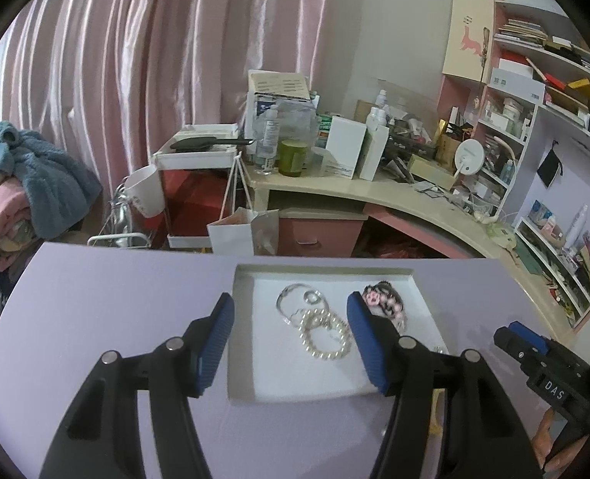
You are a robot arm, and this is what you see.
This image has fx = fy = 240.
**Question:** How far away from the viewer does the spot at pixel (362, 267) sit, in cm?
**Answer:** 35.6 cm

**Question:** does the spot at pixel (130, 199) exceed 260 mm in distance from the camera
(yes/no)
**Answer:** yes

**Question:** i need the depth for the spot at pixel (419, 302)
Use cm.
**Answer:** 33.9 cm

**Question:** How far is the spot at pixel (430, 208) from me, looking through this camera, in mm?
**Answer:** 706 mm

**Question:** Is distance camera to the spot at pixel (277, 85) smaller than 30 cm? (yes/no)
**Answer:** no

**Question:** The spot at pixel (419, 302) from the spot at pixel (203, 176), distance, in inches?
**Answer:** 26.7 in

